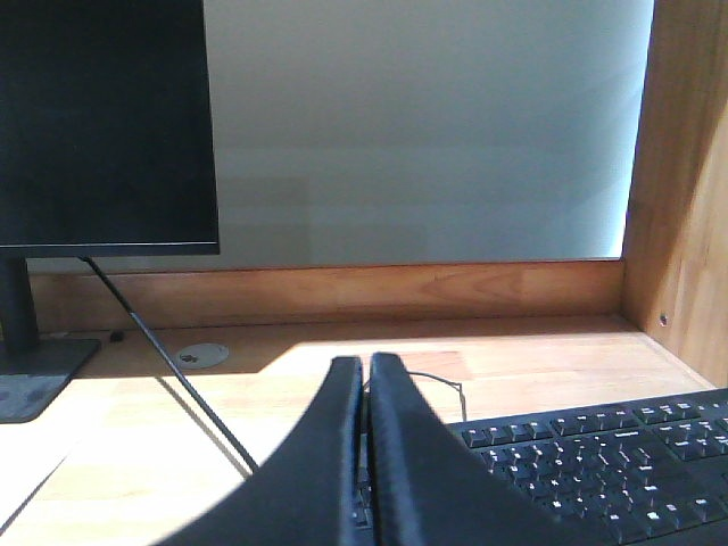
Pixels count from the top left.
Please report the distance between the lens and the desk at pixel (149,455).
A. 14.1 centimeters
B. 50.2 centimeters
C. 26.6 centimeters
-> B
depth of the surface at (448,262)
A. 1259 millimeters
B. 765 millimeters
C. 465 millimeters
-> B
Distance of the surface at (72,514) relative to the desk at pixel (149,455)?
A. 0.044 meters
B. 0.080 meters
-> B
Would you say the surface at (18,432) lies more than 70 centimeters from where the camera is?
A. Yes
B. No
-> B
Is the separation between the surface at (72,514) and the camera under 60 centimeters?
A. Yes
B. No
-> A
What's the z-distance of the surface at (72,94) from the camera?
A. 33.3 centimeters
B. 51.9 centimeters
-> B
